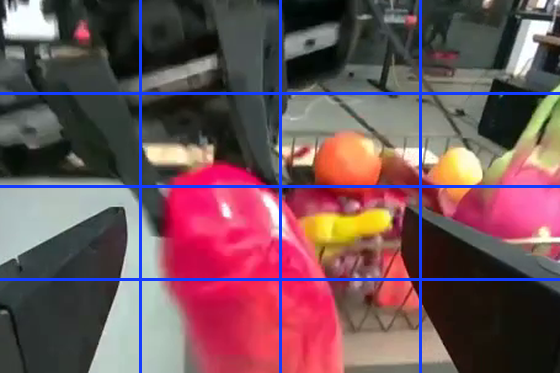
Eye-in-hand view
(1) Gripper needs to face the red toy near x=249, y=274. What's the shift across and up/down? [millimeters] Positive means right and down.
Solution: (-6, 15)
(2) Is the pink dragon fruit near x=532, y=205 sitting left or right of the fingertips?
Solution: right
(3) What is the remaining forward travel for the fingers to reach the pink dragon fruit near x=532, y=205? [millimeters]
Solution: 187
